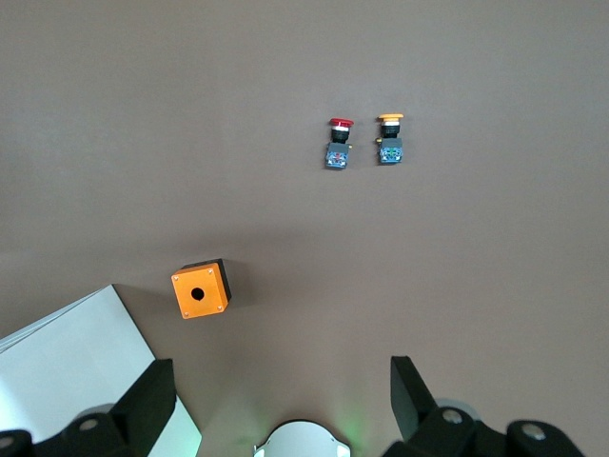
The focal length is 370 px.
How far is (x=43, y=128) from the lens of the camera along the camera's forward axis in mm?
618

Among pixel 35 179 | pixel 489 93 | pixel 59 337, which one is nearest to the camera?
pixel 59 337

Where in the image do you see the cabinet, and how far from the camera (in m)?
(77, 371), 0.501 m

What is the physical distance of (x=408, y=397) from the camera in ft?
0.397

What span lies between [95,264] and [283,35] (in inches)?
20.14

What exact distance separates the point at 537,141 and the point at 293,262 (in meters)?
0.457

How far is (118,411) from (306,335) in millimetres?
585

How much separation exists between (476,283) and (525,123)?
0.282m

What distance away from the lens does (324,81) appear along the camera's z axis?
59.3 cm

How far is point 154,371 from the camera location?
0.133 metres

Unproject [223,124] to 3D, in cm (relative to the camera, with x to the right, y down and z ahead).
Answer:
(-13.9, -17.6, 61.1)

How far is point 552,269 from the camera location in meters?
0.647

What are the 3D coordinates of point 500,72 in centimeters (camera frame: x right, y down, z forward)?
(31.2, -25.2, 58.6)

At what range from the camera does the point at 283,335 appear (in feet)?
2.235

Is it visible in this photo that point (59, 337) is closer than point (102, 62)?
Yes

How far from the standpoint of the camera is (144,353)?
2.166 ft

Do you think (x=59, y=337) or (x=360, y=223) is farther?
(x=360, y=223)

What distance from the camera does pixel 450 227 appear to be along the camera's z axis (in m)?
0.636
